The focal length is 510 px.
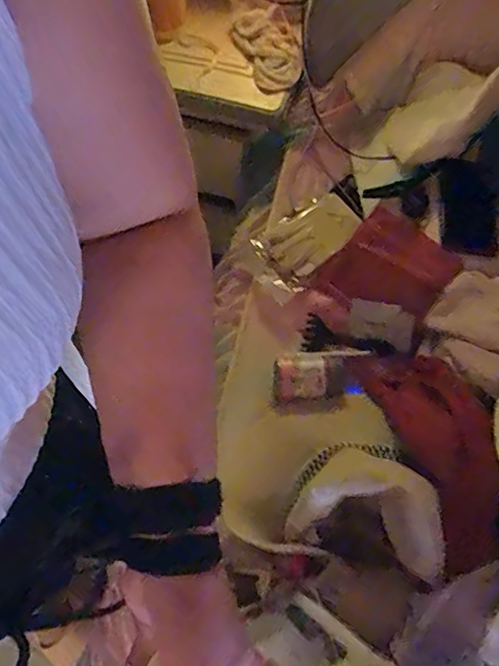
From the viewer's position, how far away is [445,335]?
2.116 ft

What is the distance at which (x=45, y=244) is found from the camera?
0.662ft

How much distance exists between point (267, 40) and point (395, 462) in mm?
670

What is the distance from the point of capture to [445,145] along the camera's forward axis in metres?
0.77

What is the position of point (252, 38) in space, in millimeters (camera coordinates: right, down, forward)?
(5, -470, 813)

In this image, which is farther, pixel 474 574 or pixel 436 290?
pixel 436 290

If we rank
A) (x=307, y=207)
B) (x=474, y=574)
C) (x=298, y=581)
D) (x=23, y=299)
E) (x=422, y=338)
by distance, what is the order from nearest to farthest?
(x=23, y=299), (x=474, y=574), (x=298, y=581), (x=422, y=338), (x=307, y=207)

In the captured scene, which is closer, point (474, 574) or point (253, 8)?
point (474, 574)

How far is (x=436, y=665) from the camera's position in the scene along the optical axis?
48.0 centimetres

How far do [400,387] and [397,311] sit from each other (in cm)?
11.6

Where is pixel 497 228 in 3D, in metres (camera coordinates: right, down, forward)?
(0.339, -0.143, 0.697)

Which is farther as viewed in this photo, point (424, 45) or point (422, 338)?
point (424, 45)

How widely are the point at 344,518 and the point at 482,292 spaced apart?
0.34 m

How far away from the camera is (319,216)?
0.77m

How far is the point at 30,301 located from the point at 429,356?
543 millimetres

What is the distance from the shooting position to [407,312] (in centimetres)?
69.2

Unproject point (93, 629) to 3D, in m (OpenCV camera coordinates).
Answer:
(-0.180, 0.343, 0.589)

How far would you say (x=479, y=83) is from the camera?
0.70 meters

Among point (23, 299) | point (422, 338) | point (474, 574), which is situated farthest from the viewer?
point (422, 338)

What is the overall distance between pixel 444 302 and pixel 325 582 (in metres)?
0.38

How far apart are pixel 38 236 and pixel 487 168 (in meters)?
0.67

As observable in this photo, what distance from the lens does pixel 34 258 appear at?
0.651ft

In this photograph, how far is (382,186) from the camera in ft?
2.49
